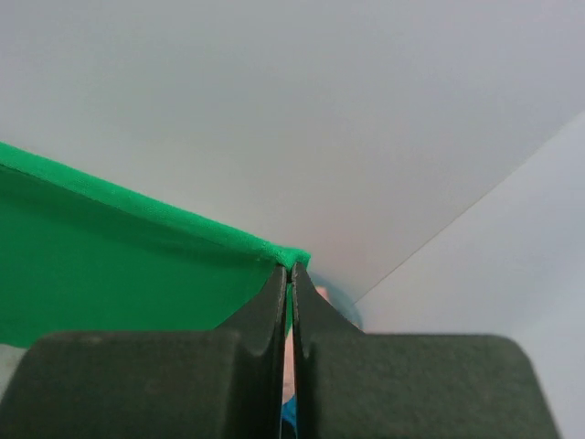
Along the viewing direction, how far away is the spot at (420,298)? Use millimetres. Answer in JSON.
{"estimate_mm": 594}

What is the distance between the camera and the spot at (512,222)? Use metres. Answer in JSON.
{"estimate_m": 0.492}

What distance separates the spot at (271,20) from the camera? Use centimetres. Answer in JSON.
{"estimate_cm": 47.1}

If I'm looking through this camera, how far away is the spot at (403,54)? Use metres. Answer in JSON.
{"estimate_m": 0.466}

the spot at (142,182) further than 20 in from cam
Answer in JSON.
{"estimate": true}

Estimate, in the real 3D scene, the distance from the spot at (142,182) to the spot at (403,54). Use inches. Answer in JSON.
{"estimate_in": 19.9}

